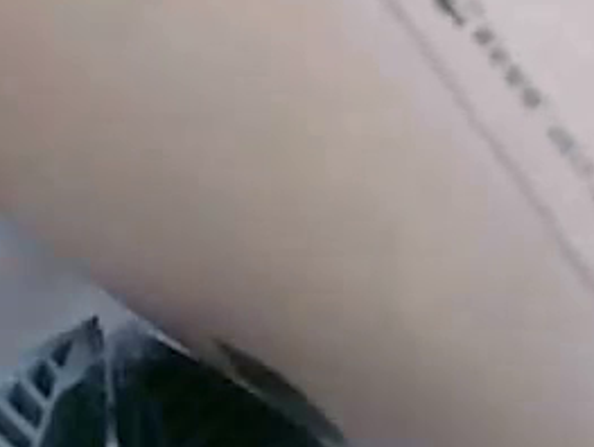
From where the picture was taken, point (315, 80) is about 10 centimetres away.
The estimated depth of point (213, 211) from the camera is 10 centimetres.
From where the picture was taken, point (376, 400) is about 10 centimetres away.
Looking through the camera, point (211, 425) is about 11 centimetres away.
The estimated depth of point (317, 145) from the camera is 10 centimetres.
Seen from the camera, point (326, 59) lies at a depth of 9 centimetres.
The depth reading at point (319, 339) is 10 centimetres.
